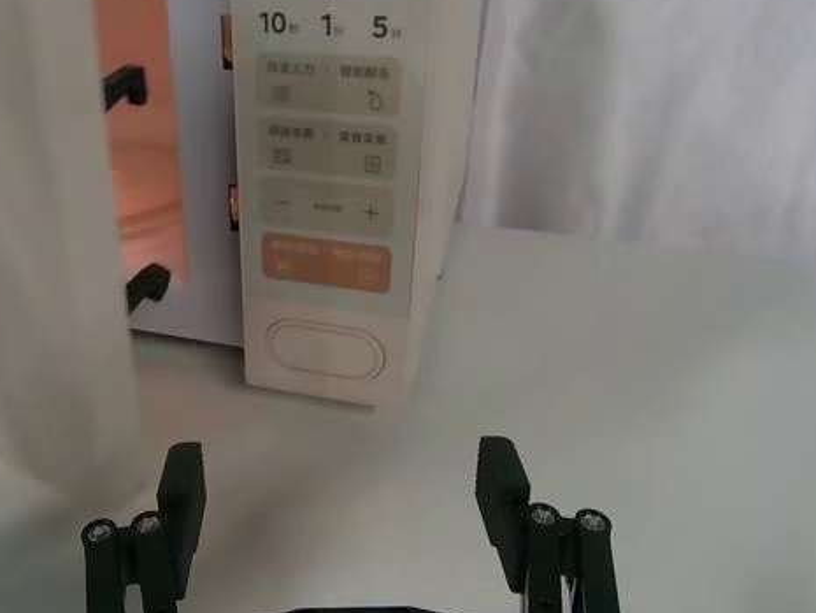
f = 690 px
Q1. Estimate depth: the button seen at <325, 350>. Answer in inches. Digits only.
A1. 12.8

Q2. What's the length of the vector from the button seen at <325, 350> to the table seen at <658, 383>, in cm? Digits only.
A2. 19.0

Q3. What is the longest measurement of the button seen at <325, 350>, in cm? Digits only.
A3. 5.7

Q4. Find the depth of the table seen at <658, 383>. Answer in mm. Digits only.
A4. 373

